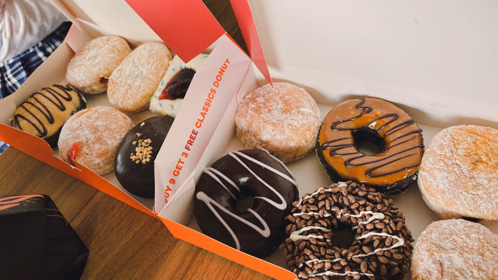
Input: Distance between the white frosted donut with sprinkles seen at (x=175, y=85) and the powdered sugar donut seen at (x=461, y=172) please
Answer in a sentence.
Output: The direct distance between the white frosted donut with sprinkles seen at (x=175, y=85) and the powdered sugar donut seen at (x=461, y=172) works out to 28.1 cm.
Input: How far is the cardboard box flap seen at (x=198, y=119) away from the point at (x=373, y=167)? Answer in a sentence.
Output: As the crow flies, the cardboard box flap seen at (x=198, y=119) to the point at (x=373, y=167) is 15.5 cm.
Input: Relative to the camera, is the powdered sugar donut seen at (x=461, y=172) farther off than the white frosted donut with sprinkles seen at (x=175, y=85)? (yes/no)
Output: No
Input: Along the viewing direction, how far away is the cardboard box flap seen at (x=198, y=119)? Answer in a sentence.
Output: The cardboard box flap seen at (x=198, y=119) is at a depth of 37.0 cm.
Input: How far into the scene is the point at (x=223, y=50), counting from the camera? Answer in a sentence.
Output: The camera is separated from the point at (x=223, y=50) by 37.8 cm.
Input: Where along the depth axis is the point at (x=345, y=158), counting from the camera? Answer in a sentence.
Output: Relative to the camera, the point at (x=345, y=158) sits at a depth of 36.0 cm.
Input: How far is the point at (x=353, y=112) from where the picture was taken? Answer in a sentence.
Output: The z-distance from the camera to the point at (x=353, y=112) is 38.1 cm.
